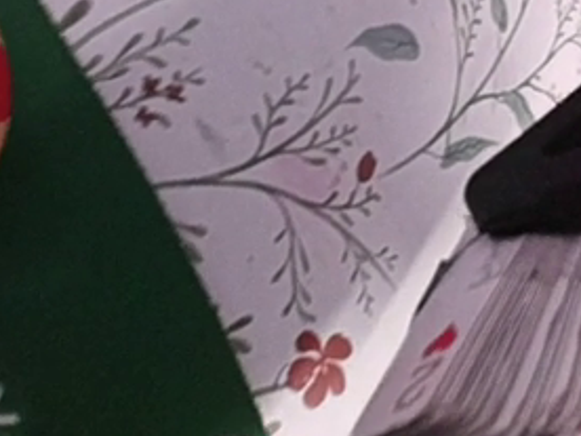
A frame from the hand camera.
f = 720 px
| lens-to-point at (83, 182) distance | 11.9 cm |
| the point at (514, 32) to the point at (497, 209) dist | 13.6 cm |
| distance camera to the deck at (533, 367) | 8.0 cm |
